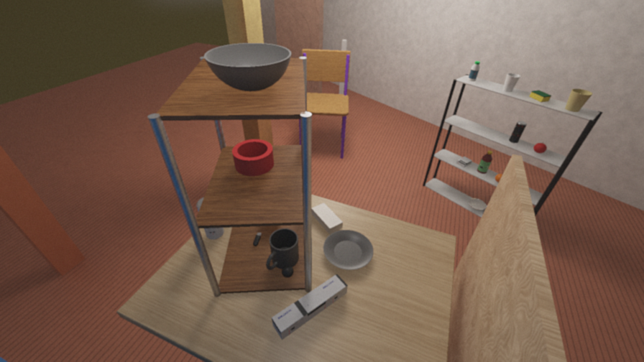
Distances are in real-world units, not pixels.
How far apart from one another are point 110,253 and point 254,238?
1519mm

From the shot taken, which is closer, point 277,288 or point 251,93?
point 251,93

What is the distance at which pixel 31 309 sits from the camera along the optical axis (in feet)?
5.157

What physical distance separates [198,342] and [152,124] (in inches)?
19.63

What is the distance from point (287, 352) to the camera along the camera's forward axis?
655 millimetres

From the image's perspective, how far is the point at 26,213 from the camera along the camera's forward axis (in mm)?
1490

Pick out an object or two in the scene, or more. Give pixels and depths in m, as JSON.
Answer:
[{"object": "mug", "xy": [283, 242], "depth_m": 0.855}, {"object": "bowl", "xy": [249, 57], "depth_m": 0.597}, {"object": "box", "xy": [327, 218], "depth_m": 0.944}]

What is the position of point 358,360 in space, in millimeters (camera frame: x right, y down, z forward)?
(79, 391, 644)

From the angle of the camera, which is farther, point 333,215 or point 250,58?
point 333,215

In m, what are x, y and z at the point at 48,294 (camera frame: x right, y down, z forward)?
(-1.519, 0.629, 1.645)

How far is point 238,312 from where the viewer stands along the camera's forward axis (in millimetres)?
725

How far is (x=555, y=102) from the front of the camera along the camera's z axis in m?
1.666

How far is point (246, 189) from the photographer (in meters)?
0.699

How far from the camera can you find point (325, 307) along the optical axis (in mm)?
729

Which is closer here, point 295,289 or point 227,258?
point 295,289

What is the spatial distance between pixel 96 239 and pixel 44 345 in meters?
0.677

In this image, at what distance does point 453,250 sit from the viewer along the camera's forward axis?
888 mm

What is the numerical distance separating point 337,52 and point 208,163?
1505 millimetres
